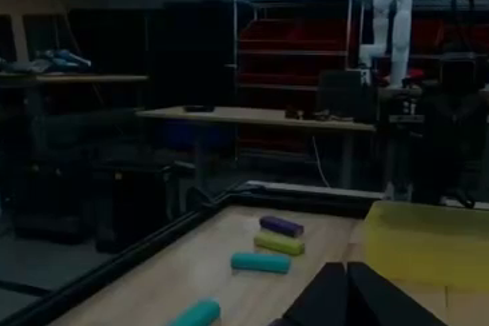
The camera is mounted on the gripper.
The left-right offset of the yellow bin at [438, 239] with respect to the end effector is 14.7 centimetres right.
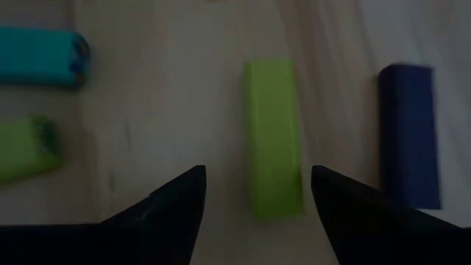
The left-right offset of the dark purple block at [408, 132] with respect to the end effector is 7.7 centimetres right.
